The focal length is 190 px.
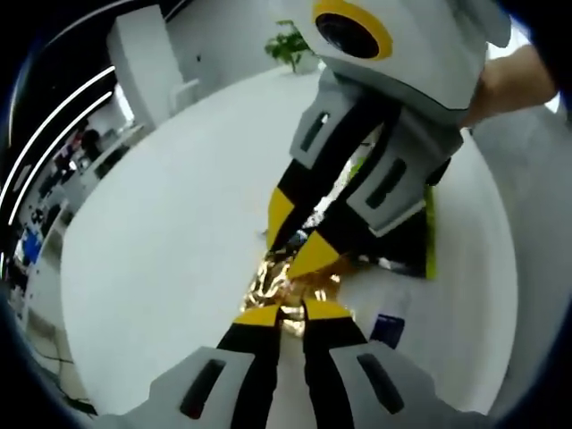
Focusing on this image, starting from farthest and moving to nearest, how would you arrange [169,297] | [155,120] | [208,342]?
1. [155,120]
2. [169,297]
3. [208,342]

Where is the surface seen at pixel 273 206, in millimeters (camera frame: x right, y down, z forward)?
(-12, -5, 127)

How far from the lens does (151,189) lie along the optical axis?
28.7 centimetres

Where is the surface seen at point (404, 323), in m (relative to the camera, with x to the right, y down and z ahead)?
(0.077, 0.073, 0.095)

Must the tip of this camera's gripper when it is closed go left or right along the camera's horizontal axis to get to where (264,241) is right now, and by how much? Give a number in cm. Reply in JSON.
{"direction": "left", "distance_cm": 2.0}

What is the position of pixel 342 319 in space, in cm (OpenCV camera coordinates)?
(2.4, 4.9, 7.6)

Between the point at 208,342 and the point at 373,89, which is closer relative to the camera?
the point at 373,89

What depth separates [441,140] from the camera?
56 millimetres

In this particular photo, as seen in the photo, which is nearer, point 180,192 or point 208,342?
point 208,342

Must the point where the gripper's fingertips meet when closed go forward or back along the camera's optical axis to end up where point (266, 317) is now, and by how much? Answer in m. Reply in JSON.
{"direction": "back", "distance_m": 0.039}

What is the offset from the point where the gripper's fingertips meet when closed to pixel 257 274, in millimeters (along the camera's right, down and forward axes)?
(-23, -3, 17)

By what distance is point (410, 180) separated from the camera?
7.2cm

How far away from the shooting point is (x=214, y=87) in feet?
8.152

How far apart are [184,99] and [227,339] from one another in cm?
126.3

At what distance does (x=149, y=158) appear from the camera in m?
0.417

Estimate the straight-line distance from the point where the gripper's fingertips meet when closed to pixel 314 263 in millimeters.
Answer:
31

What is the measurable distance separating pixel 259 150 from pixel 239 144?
0.189ft

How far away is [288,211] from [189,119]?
707mm

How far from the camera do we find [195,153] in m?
0.332

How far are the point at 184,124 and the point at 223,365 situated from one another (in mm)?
722

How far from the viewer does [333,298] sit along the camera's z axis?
121 millimetres

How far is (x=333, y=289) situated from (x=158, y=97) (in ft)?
9.649

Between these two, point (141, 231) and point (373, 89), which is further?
point (141, 231)

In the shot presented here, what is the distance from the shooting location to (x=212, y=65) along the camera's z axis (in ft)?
7.067

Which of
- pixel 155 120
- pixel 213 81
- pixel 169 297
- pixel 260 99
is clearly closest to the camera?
pixel 169 297

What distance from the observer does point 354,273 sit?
13.0 centimetres

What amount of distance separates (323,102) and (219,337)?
0.175 metres
